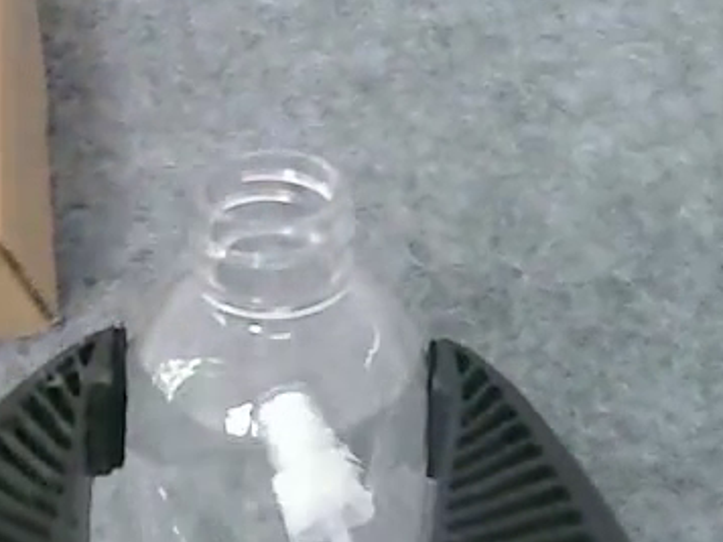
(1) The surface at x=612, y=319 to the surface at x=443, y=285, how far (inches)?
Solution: about 2 inches
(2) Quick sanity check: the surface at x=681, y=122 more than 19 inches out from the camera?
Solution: no
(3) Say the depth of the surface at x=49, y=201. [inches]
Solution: about 12 inches
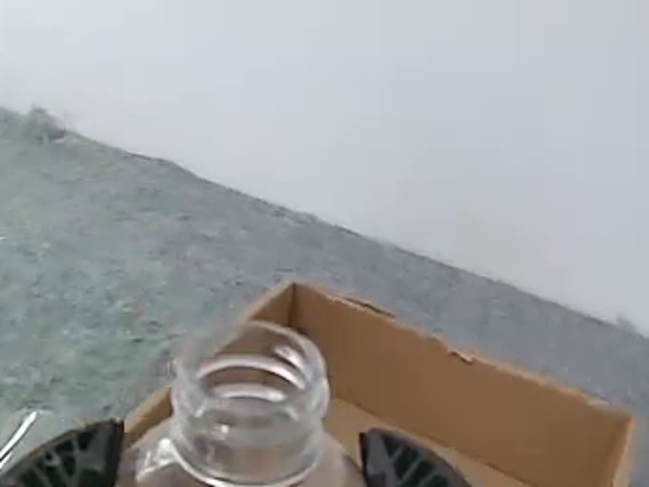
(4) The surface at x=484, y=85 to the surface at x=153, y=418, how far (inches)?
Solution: about 12 inches
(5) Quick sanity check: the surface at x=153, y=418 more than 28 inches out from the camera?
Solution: no
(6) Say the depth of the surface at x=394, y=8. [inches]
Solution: about 20 inches
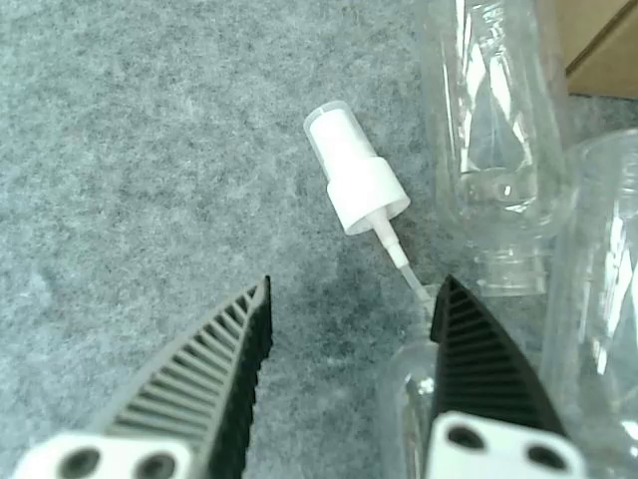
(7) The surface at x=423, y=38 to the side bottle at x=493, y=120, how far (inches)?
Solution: about 2 inches
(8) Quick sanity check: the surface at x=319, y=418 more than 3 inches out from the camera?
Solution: yes
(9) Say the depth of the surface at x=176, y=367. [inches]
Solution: about 4 inches
